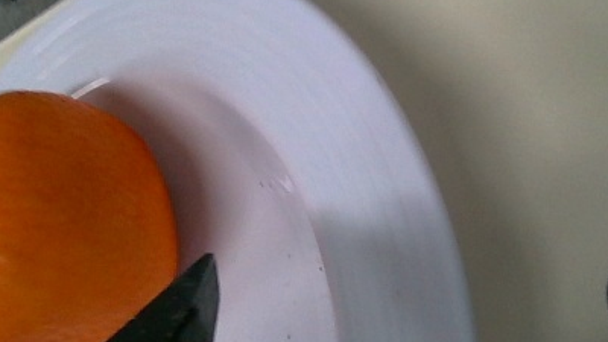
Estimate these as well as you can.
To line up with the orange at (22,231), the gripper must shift left.
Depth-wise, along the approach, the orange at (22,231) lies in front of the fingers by 22 millimetres.
